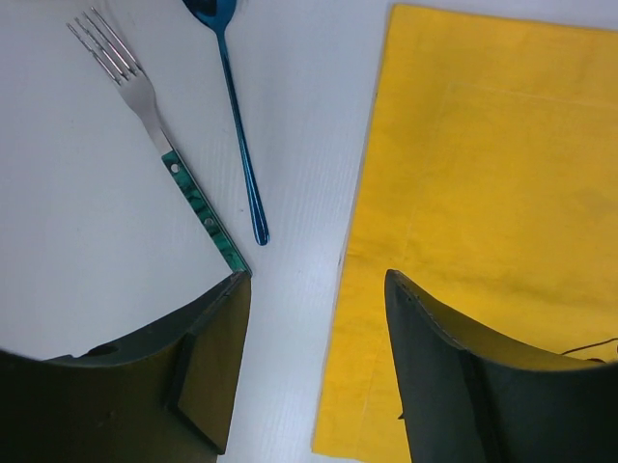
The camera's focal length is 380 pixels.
Estimate depth: the point at <380, 384>. Use m.
around 0.328 m

the depth at the point at <359, 107>? Use m.
around 0.266 m

please estimate depth for the point at <519, 115>
Use m.
around 0.258 m

Work out how far the point at <242, 433> is from the camera's viewpoint. Use m.
around 0.358 m

